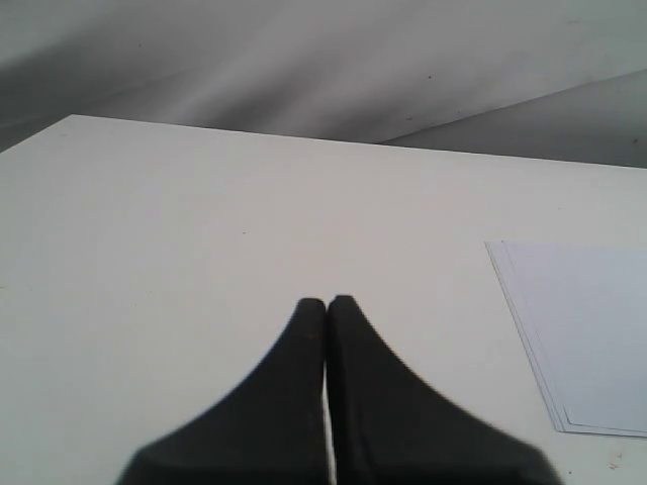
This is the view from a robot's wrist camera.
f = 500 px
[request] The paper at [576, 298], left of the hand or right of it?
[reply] Right
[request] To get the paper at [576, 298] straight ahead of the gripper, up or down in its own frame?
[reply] Down
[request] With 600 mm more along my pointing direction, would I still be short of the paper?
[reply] No
